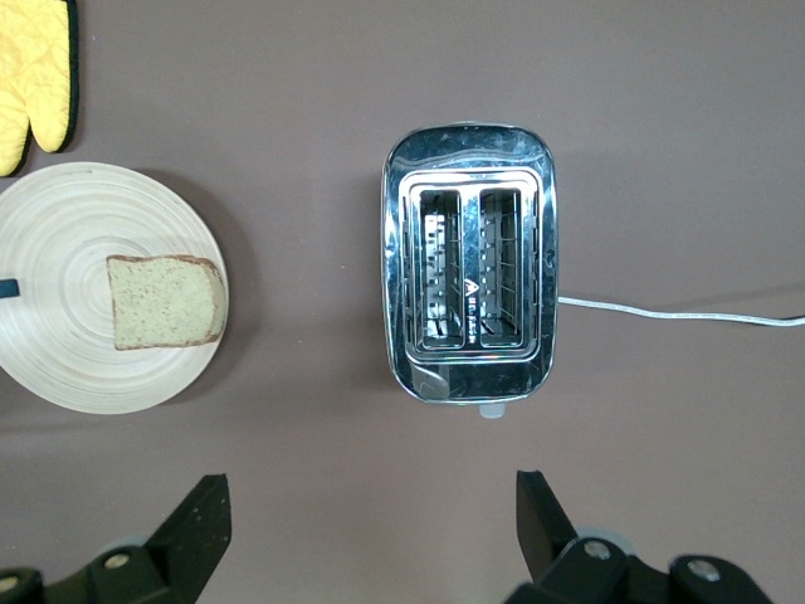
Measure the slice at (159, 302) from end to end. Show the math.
True size: about 13.8 cm
Opposite edges: (112, 302), (227, 302)
Size in pixels = 227 - 112 = 115 px
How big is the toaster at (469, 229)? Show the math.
True size: about 25.0 cm
Opposite edges: (469, 122), (469, 404)
Size in pixels = 404 - 122 = 282 px
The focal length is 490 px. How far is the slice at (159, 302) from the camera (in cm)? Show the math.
Distance from the camera = focal length * true size / size in pixels = 490 * 13.8 / 115 = 58.8 cm
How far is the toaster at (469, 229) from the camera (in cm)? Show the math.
Distance from the camera = focal length * true size / size in pixels = 490 * 25.0 / 282 = 43.4 cm
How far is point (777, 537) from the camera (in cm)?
64.9
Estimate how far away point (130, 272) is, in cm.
58.5
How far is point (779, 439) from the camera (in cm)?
63.1
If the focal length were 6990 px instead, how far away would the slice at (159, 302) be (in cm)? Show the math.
Distance from the camera = focal length * true size / size in pixels = 6990 * 13.8 / 115 = 838.8 cm
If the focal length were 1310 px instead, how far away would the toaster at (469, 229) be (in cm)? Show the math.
Distance from the camera = focal length * true size / size in pixels = 1310 * 25.0 / 282 = 116.1 cm
